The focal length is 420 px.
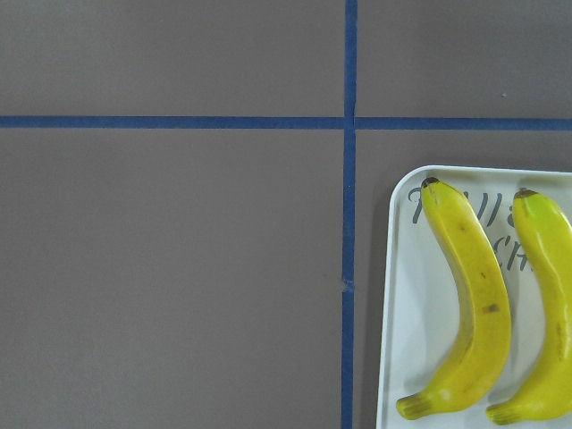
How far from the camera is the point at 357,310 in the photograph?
353mm

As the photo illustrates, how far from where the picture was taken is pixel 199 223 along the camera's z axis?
0.349 m

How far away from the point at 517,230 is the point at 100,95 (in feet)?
1.175

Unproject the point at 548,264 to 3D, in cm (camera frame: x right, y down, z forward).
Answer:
(20.4, 3.8, 32.3)

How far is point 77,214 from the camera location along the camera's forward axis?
0.348 meters

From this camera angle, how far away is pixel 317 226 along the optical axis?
0.349 m

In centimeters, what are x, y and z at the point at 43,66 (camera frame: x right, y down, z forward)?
(-20.0, -12.4, 34.2)

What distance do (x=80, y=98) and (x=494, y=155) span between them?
1.139 ft

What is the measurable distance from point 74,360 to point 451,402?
312mm

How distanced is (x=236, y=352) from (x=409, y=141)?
0.755ft

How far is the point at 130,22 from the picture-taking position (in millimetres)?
340

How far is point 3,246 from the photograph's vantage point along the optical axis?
13.74 inches

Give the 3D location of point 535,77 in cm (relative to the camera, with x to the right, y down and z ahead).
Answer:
(20.7, -11.6, 34.3)

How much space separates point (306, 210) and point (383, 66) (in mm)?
135

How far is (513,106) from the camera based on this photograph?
1.131 ft

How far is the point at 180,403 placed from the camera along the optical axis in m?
0.356

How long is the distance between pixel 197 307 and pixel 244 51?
0.216m

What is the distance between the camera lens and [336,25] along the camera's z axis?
0.340m
